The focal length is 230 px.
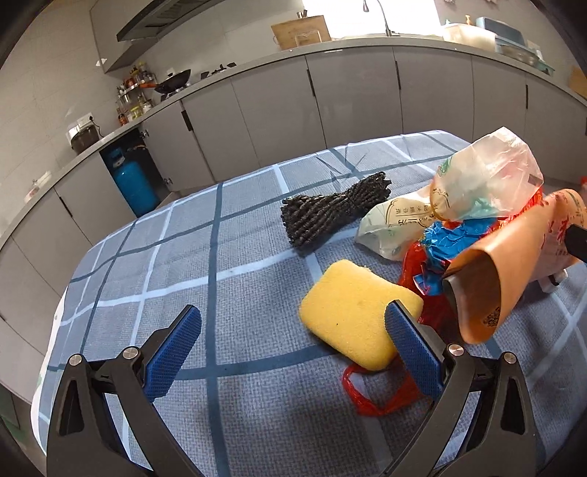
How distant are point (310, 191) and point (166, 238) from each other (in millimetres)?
226

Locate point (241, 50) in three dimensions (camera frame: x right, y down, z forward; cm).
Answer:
(-36.8, -143.6, 122.7)

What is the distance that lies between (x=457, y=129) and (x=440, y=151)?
913 mm

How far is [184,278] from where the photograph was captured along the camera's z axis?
238mm

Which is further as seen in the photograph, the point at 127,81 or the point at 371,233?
the point at 127,81

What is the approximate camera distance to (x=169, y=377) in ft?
0.233

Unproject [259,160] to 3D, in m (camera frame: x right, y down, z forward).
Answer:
(-0.191, -0.493, 1.313)

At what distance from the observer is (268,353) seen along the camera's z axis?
0.508 ft

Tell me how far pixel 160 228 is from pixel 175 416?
30.4 cm

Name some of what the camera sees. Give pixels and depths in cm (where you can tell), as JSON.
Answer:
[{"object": "blue checked tablecloth", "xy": [235, 257], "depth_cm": 24.4}, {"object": "rolled orange paper", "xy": [503, 279]}, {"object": "yellow sponge", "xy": [358, 312], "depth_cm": 12.3}]

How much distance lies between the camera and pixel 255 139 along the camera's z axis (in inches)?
47.99

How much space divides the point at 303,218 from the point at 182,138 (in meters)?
1.482

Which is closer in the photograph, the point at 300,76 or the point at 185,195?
the point at 300,76

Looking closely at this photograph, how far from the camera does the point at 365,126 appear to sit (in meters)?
1.014

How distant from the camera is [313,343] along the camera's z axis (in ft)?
0.500

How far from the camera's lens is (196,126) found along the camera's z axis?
3.998ft

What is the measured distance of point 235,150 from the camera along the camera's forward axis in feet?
4.260

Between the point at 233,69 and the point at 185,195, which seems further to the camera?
the point at 185,195
